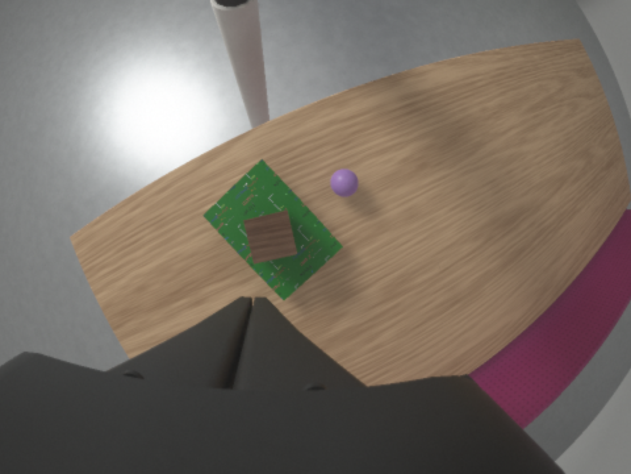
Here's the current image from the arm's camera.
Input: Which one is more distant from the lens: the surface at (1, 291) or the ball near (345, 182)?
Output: surface at (1, 291)
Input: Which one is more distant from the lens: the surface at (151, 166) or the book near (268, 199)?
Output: surface at (151, 166)
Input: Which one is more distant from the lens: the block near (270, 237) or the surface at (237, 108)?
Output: surface at (237, 108)
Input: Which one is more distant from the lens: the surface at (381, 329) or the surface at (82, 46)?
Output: surface at (82, 46)
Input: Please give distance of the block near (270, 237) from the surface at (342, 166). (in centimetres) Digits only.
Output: 17.8
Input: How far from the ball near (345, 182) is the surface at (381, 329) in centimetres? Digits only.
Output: 26.5
